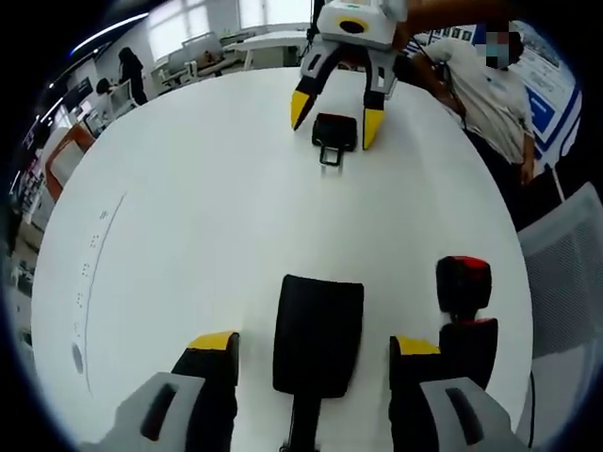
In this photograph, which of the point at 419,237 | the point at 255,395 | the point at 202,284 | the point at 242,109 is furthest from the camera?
the point at 242,109

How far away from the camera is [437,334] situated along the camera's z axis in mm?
128

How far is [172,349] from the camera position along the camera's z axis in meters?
0.115

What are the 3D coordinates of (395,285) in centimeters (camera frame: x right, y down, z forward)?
(6.7, 3.4, 14.6)

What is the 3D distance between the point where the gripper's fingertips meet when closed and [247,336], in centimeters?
5.0

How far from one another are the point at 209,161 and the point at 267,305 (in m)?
0.177

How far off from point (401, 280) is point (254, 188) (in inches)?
6.09

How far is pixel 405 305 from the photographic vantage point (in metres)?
0.139

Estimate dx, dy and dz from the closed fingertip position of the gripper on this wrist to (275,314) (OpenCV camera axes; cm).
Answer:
(-2.8, -0.8, 1.9)

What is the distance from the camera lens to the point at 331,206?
0.573 ft

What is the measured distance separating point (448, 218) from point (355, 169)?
11.4cm

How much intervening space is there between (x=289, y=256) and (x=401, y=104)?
368mm

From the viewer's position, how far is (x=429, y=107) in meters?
0.304

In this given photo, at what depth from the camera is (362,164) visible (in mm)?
201

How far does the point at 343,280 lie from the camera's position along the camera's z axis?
0.147m

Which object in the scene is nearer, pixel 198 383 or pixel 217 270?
pixel 198 383

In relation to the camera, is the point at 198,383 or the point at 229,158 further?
the point at 229,158

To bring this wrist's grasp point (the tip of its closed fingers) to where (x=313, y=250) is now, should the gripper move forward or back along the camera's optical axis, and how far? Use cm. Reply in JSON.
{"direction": "forward", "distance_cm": 4.1}

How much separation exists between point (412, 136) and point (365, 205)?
0.171 metres

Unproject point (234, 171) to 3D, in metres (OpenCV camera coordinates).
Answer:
(-0.080, -0.075, 0.191)

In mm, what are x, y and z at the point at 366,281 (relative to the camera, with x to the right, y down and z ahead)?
(43, 29, 147)

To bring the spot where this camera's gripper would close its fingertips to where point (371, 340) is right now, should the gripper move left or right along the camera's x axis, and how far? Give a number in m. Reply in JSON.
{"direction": "right", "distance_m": 0.041}

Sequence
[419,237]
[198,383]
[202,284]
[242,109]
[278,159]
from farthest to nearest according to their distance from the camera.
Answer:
[242,109] > [278,159] > [419,237] > [202,284] > [198,383]

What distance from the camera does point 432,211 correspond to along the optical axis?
179 mm

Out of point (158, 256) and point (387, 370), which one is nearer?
point (387, 370)

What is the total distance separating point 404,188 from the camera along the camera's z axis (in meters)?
0.189

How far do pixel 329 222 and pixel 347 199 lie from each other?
32mm
